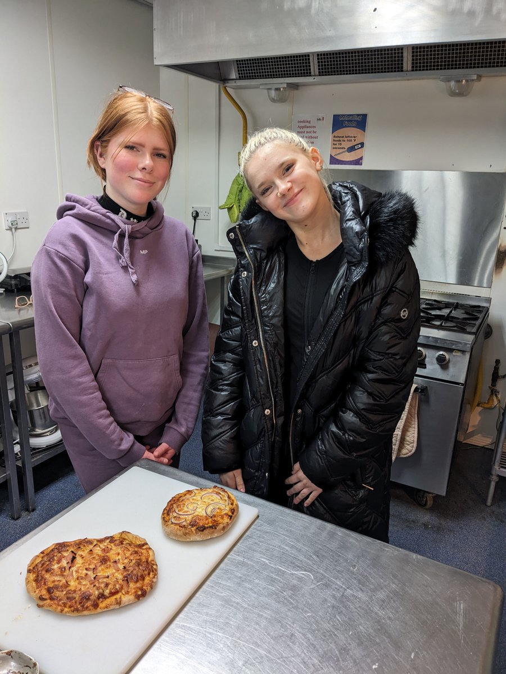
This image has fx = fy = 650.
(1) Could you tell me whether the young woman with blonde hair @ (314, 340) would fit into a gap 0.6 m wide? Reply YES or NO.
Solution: YES.
